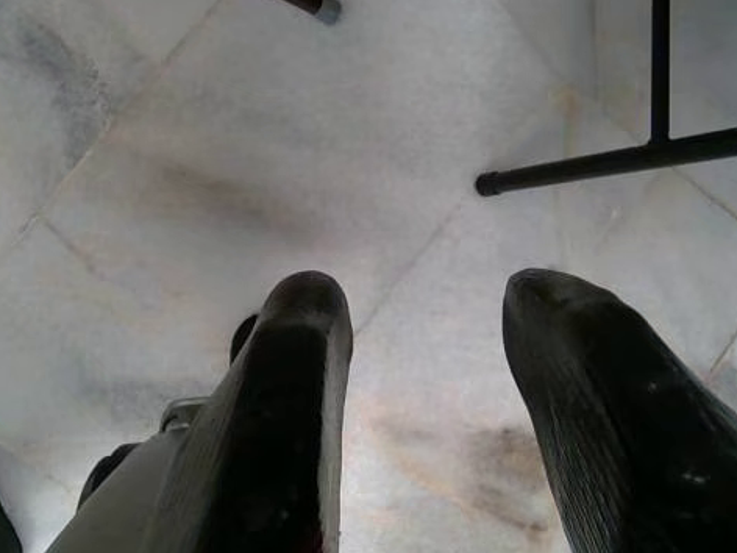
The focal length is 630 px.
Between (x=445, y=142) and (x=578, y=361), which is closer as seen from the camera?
(x=578, y=361)

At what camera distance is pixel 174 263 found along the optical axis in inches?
24.50

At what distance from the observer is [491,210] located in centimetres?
65.0

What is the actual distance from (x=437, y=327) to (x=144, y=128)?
0.36m

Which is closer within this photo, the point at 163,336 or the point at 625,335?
the point at 625,335

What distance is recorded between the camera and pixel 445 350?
644 mm

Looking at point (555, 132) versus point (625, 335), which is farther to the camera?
point (555, 132)

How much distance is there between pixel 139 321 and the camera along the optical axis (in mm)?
619

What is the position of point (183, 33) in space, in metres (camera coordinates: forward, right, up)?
(0.625, -0.189, 0.248)

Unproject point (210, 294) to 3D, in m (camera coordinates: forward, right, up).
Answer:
(0.624, -0.158, -0.017)

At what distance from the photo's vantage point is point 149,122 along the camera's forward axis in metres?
0.62

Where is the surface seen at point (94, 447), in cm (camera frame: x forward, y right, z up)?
(61.4, -26.8, -16.6)

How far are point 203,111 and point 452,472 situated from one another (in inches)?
17.45

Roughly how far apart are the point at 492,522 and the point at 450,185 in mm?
346

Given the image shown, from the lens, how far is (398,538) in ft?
2.10

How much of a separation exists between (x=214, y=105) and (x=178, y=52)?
0.07m

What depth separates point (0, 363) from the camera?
60.8 cm

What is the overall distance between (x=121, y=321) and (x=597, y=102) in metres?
0.54

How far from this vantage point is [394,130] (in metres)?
0.64

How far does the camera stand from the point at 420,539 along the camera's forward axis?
641 millimetres

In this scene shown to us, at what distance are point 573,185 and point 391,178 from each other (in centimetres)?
19.5
